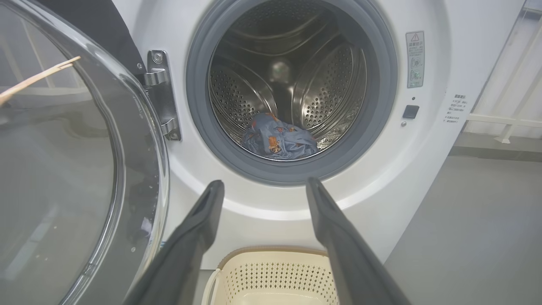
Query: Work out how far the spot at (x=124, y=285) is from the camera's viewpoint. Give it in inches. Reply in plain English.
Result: The spot at (x=124, y=285) sits about 9.9 inches away.
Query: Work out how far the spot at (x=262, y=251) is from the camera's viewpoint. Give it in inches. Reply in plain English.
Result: The spot at (x=262, y=251) sits about 17.7 inches away.
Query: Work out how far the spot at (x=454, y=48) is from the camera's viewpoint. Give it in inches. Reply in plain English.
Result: The spot at (x=454, y=48) sits about 10.5 inches away.
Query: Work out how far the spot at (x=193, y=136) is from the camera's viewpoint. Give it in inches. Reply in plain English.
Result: The spot at (x=193, y=136) sits about 13.7 inches away.
